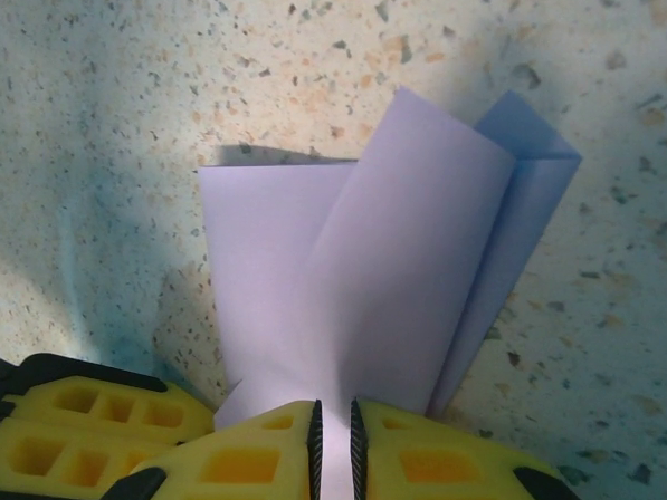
distance from camera to the surface at (522,460)?
A) 0.242 m
B) 0.064 m
C) 0.124 m

B

Find which of the surface at (269,157) and the surface at (663,53) lies farther from the camera.
A) the surface at (663,53)
B) the surface at (269,157)

B

distance from camera to the surface at (66,438)?
A) 0.031 m
B) 0.056 m
C) 0.017 m
D) 0.102 m

D

What's the range from the camera to the surface at (76,442)?
A) 0.717 m
B) 0.196 m
C) 0.374 m
D) 0.102 m

D

Checking: how far is the surface at (522,460) from the surface at (467,198)?
A) 0.082 m
B) 0.041 m

B

